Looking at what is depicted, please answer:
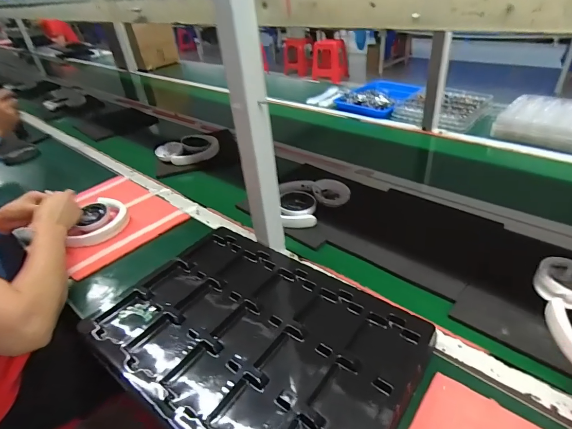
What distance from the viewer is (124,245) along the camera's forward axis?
0.76 metres

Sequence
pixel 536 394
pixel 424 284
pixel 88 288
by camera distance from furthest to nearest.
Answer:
pixel 88 288
pixel 424 284
pixel 536 394

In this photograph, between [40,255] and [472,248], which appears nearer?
[40,255]

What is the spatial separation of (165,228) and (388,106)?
0.91 meters

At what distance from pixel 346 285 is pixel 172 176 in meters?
0.70

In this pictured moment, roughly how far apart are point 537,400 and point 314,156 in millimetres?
797

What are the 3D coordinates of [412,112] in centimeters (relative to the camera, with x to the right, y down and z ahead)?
(45.0, -36.2, 122.2)

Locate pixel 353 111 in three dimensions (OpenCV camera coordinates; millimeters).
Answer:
(257, -390, 1310)

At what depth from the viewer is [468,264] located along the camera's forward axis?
0.77 m

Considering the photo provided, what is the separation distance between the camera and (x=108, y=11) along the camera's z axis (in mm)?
726

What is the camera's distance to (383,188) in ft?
2.69

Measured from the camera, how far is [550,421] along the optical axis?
1.318 feet

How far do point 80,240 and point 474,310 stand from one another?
765 millimetres

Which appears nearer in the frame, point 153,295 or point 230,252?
point 153,295

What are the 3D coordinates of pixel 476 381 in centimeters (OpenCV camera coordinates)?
(25.0, 22.0, 44.9)

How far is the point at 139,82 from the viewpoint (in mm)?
2298

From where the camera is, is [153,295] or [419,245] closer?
[153,295]

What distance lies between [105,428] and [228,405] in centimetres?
88.3

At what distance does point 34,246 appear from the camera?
2.106 feet

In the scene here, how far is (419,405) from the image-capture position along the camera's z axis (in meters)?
0.43

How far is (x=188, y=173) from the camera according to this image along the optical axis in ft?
3.51

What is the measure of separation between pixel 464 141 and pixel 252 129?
82.6cm

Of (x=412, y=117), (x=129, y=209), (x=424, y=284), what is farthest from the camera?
(x=412, y=117)
